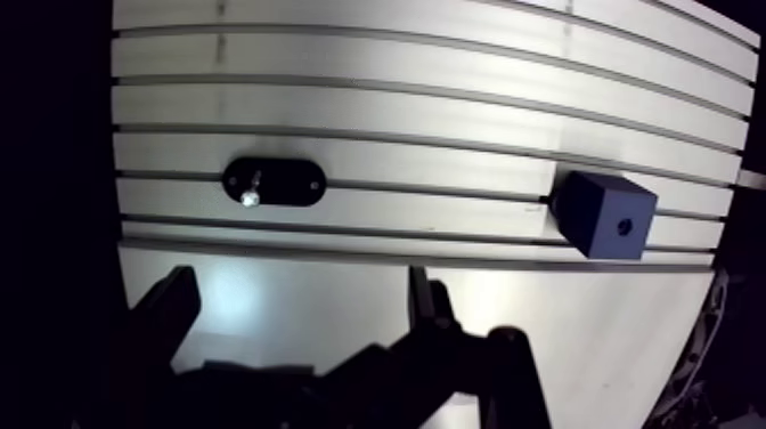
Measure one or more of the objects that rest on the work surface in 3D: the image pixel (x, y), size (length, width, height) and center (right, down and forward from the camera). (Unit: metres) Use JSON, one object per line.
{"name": "dark blue block", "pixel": [604, 217], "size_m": [0.094, 0.078, 0.067], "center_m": [0.233, -0.005, 0.427]}

